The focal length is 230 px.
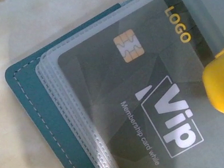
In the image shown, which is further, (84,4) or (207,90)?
(84,4)

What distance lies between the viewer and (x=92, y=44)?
91 mm

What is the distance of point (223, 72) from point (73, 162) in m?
0.06

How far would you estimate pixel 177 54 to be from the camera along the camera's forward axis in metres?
0.10

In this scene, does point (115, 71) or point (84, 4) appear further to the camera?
point (84, 4)

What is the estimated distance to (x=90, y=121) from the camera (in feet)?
0.29

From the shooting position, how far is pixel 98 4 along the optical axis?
0.370 ft

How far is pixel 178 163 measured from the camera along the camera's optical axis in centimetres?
9.0

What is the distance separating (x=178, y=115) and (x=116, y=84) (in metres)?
0.03

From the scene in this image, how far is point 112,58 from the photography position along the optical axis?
0.09 m

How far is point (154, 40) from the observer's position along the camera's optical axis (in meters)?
0.09

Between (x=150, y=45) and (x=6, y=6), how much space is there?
6.6cm

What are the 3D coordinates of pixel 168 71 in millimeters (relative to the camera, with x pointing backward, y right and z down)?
(-93, 23, -5)

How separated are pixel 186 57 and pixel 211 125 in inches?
1.16

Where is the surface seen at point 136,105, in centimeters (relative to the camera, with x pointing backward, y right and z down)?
(-9.0, 1.0, 0.8)

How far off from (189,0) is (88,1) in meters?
0.05

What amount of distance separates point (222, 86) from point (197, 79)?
0.02 meters

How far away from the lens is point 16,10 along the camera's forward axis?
0.10 metres

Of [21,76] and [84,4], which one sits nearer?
[21,76]

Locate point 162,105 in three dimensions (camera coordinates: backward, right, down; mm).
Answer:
(-91, 20, 9)

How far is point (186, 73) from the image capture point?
0.309ft
